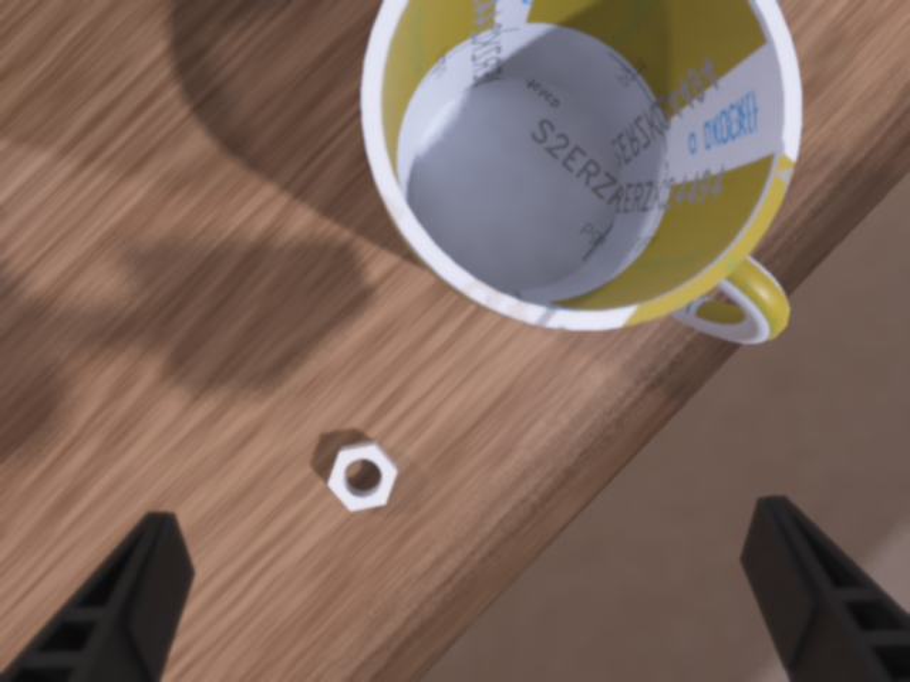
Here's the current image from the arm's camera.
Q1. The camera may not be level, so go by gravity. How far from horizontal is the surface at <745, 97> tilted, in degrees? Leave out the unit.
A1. 87

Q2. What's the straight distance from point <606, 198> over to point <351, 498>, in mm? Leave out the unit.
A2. 129

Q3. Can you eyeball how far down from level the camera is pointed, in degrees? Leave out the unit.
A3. 85

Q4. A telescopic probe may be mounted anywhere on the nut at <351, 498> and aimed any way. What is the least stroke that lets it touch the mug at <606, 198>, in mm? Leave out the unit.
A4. 57

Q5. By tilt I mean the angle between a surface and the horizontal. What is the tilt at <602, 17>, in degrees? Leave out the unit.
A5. 84

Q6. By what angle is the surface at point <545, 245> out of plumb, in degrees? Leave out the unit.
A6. 90

